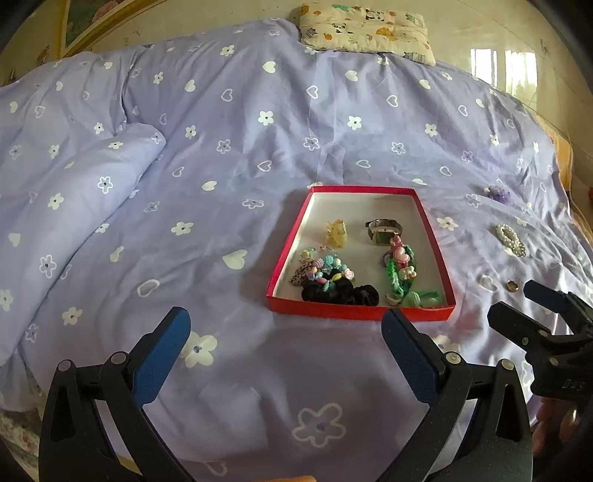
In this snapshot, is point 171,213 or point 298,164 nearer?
point 171,213

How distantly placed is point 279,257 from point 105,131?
2.607 ft

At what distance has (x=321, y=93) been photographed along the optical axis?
0.513m

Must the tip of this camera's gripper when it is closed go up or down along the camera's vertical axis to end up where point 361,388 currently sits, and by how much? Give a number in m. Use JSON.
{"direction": "down", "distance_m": 0.084}

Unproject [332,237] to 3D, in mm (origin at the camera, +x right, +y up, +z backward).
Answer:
(70, 10, -338)

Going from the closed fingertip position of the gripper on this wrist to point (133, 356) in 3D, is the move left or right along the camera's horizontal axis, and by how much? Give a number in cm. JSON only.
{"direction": "left", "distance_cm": 5.6}

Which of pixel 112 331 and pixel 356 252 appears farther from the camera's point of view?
pixel 356 252

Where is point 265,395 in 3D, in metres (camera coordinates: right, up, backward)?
(-0.017, -0.127, -0.162)

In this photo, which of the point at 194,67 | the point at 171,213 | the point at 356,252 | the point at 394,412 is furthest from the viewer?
the point at 194,67

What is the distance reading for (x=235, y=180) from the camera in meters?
0.519

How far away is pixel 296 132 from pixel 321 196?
0.226 meters

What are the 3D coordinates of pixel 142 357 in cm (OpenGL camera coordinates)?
(-5.2, -4.1, -6.4)

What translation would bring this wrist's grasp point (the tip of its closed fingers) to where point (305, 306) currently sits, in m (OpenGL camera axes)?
(0.021, -0.031, -0.105)

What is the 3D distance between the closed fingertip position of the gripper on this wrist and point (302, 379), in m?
0.094

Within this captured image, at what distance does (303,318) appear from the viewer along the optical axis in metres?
0.243

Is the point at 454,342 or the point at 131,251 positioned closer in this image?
the point at 454,342

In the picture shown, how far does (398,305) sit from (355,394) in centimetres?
11.7

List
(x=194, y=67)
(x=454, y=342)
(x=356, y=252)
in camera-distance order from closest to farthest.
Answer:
(x=454, y=342) < (x=356, y=252) < (x=194, y=67)

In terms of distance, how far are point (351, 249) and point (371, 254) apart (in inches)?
1.19

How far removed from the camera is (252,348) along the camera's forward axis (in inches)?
8.22

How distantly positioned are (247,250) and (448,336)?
0.287 metres

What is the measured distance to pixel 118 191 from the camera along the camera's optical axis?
18.07 inches

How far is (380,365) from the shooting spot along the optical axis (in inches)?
6.66

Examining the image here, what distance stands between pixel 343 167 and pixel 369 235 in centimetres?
25.1

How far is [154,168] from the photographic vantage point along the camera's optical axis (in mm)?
585

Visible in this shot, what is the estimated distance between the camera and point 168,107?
557 millimetres

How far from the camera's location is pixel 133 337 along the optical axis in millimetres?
214
